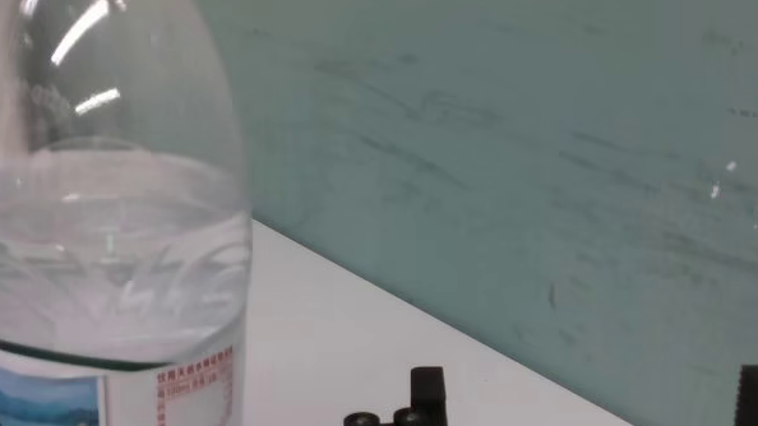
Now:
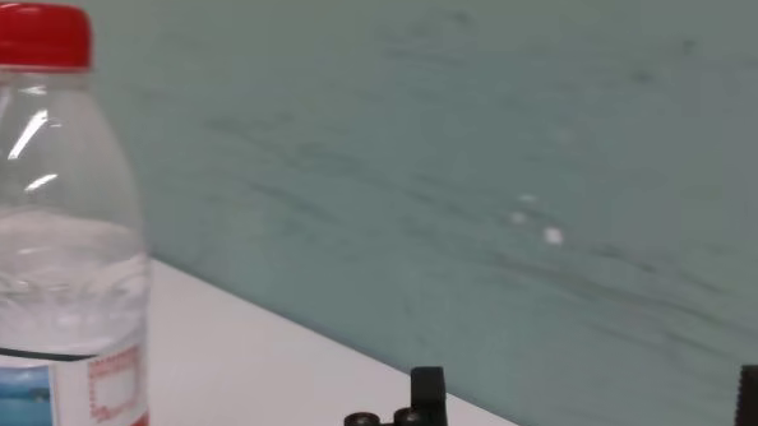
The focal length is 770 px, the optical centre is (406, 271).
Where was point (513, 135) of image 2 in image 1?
[716, 83]
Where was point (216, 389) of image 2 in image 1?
[314, 382]
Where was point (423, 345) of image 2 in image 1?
[562, 345]
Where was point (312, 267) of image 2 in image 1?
[427, 242]
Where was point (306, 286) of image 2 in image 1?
[419, 264]
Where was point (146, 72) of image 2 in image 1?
[248, 14]
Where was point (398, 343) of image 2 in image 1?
[530, 340]
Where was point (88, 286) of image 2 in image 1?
[161, 259]
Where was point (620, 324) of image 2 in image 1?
out of view
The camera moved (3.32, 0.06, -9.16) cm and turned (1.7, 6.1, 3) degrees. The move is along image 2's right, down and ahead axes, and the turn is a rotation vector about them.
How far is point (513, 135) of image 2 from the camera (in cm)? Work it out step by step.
In image 1: (716, 83)
Lens distortion: small
With the camera's turn undone = (716, 83) rotated by (-1.7, -6.1, -3) degrees = (613, 100)
Shift in x = 613 - 513 = 100 px
Pixels from centre = 613 - 406 = 207 px
Depth = (focal length * move right - pixels from centre * move ahead) / shift = (770 * 3.32 - 207 * (-9.16)) / 100 = (2556.4 - (-1896.12)) / 100 = 4452.52 / 100 = 44.5 cm
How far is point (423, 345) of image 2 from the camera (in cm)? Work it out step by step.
In image 1: (562, 345)
Lens distortion: small
With the camera's turn undone = (562, 345) rotated by (-1.7, -6.1, -3) degrees = (483, 361)
Shift in x = 483 - 423 = 60 px
Pixels from centre = 483 - 406 = 77 px
Depth = (focal length * move right - pixels from centre * move ahead) / shift = (770 * 3.32 - 77 * (-9.16)) / 60 = (2556.4 - (-705.32)) / 60 = 3261.72 / 60 = 54.4 cm
